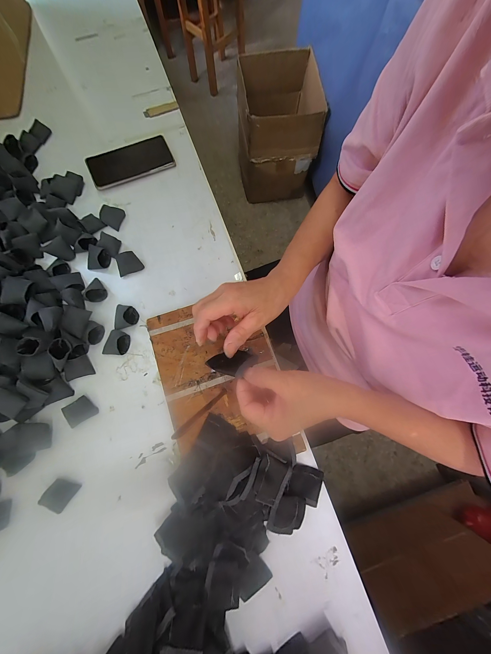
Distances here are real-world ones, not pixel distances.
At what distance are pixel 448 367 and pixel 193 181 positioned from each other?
50.4cm

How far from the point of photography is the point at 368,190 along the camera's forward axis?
0.696ft

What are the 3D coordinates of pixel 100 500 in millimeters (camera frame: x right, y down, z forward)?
(-211, 254, 320)

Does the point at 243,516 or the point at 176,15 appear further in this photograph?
the point at 176,15

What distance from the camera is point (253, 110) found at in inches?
42.84

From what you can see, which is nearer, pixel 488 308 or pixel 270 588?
pixel 488 308

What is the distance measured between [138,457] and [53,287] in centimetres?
31.4

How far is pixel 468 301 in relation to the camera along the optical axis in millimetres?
151

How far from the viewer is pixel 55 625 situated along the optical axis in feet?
0.96

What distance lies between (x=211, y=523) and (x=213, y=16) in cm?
219.8

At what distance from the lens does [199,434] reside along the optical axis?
0.32 meters

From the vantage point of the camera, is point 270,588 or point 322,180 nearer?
point 270,588

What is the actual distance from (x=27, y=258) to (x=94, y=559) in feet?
1.58

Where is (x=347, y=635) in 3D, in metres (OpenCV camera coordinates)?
(0.133, 0.401, 0.285)

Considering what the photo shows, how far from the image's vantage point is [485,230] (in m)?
0.16

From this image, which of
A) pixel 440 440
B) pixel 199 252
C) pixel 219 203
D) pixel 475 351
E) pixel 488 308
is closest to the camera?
pixel 488 308

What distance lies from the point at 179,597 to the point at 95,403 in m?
0.28

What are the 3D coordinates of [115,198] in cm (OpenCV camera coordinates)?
(-25.5, -25.2, 43.0)

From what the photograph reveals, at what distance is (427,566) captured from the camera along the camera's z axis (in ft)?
2.03

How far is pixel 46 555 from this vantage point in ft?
1.01

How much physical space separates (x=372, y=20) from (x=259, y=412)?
47.51 inches

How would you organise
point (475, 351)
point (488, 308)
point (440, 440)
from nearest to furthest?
point (488, 308) → point (475, 351) → point (440, 440)

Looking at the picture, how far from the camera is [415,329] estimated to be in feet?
0.69
